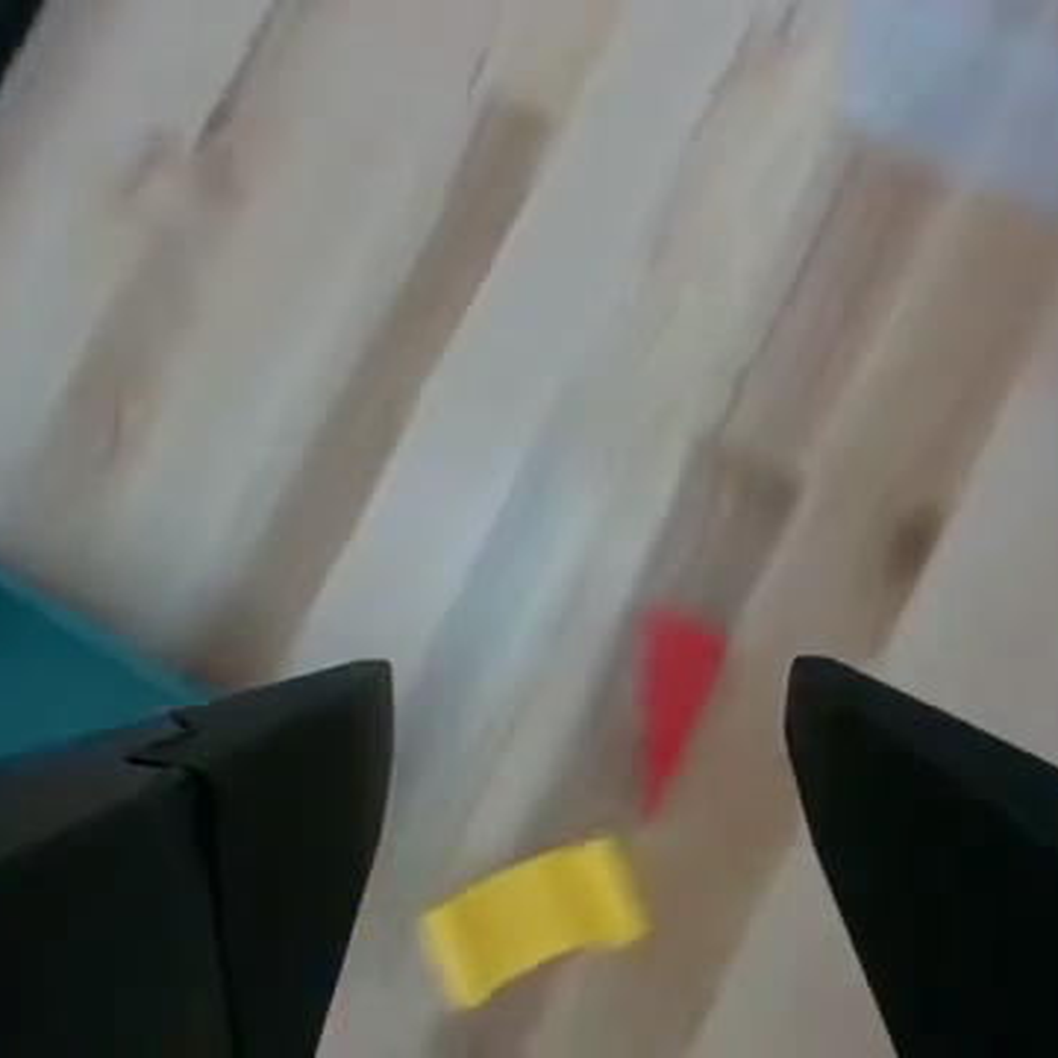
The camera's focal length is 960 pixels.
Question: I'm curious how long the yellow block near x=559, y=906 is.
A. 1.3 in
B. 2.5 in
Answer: B

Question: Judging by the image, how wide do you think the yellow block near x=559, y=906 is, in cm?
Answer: 2.9 cm

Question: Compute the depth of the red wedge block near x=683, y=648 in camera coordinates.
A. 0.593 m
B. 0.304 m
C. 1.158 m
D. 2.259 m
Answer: B

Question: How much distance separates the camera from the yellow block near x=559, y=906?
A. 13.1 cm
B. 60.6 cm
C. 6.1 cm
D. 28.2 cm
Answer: D

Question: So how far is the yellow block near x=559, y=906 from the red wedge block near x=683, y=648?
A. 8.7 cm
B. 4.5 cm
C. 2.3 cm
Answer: A

